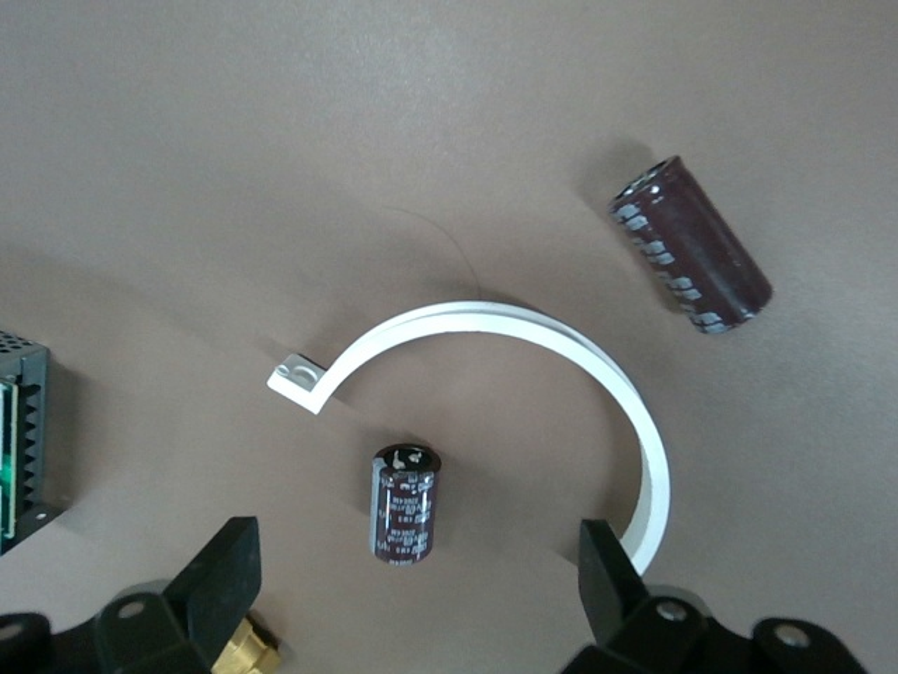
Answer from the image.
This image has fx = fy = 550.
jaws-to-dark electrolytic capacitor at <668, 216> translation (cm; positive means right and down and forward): [8.5, -10.3, 3.2]
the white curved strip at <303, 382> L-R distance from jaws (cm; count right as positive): -5.4
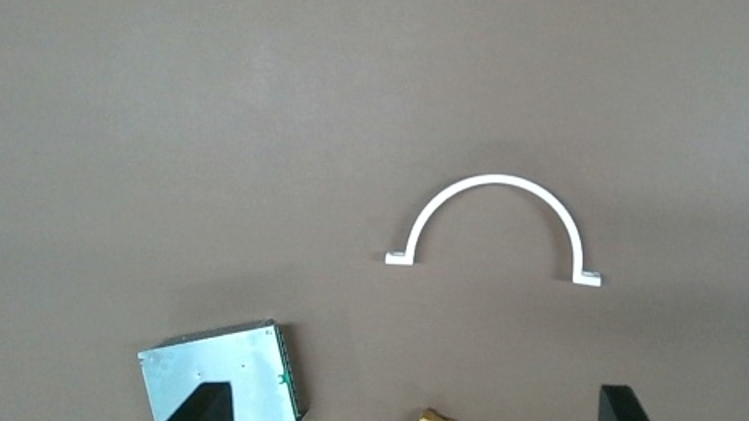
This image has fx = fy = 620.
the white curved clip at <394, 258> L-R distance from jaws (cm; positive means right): -4.5
